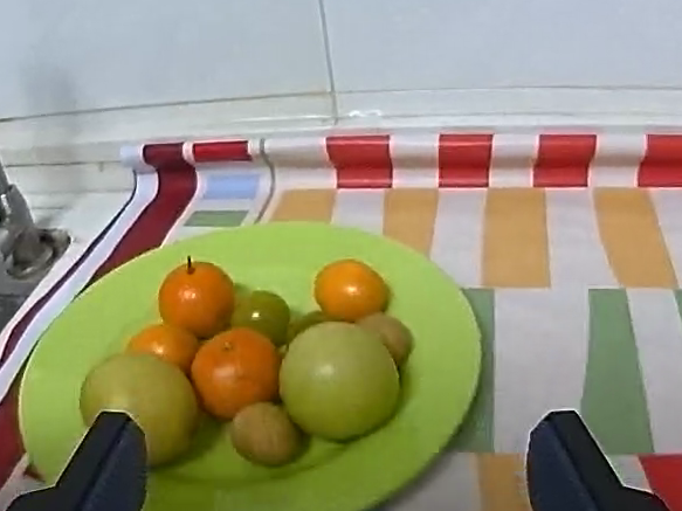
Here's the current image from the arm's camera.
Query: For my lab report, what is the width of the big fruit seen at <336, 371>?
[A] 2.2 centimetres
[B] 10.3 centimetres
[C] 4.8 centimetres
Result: [C]
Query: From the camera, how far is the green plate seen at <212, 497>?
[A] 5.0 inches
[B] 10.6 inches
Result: [B]
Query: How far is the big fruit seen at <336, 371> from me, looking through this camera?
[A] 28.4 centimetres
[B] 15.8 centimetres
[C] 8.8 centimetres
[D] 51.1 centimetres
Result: [A]
